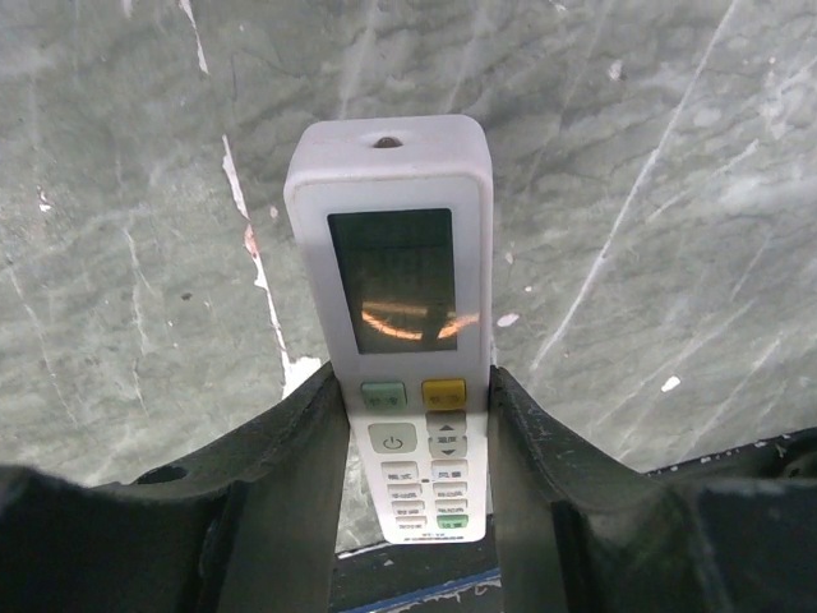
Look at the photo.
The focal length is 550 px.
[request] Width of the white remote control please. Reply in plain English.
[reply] It measures about 0.035 m.
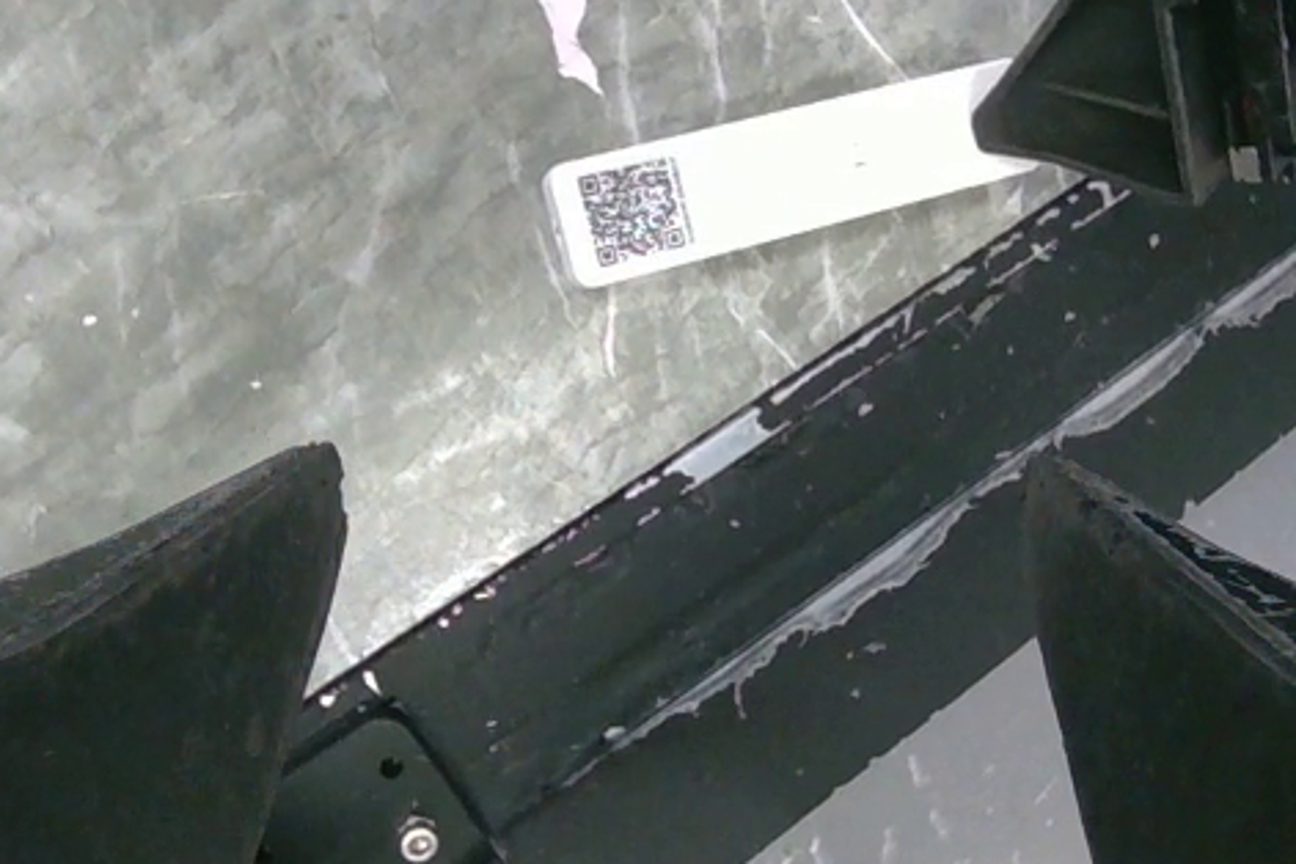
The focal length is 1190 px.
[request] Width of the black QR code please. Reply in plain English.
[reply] It measures about 0.027 m.
